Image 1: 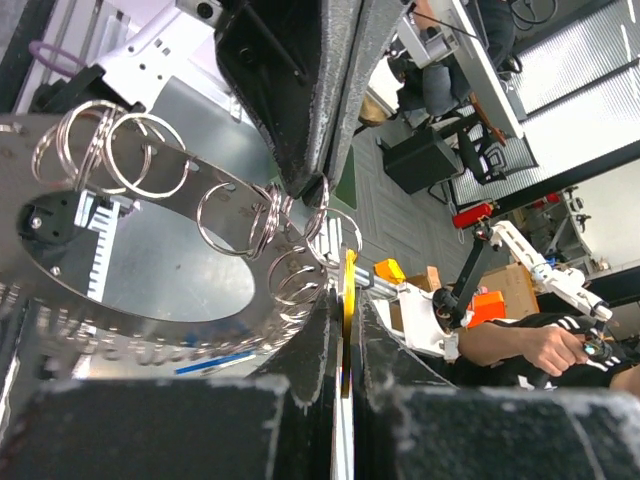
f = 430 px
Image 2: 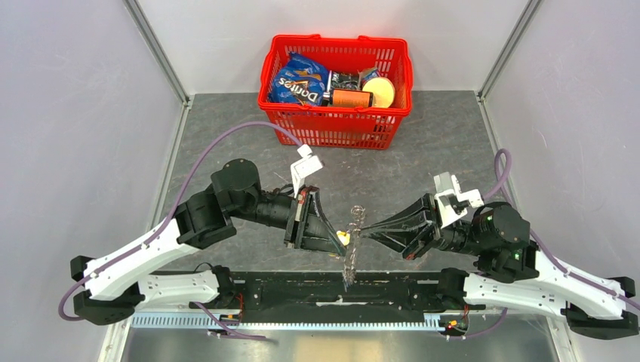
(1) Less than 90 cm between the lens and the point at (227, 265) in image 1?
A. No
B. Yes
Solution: B
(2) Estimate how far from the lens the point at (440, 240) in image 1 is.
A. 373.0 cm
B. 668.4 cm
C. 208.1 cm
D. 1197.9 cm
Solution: A
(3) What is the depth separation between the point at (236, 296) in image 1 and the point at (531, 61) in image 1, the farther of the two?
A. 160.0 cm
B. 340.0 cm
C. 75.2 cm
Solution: B
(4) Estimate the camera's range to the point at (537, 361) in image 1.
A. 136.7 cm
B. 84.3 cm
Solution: B
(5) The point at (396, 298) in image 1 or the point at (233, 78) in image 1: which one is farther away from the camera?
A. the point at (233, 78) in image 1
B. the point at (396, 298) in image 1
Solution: B
